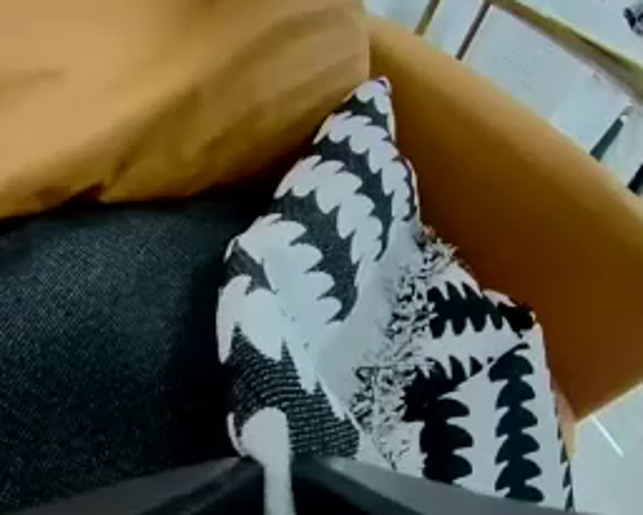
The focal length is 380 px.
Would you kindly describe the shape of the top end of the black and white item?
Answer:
Its top end narrows to a rounded point.
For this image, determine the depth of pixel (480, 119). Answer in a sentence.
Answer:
From where the picture was taken, pixel (480, 119) is about 37.0 cm away.
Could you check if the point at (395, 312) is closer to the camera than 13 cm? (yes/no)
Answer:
no
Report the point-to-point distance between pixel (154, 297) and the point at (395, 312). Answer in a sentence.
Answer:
The real-world distance between pixel (154, 297) and the point at (395, 312) is approximately 15.4 cm.
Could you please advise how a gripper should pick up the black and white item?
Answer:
Pinch a fold of fabric gently
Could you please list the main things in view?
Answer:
Patterned fabric item, orange-brown furniture, dark textured surface
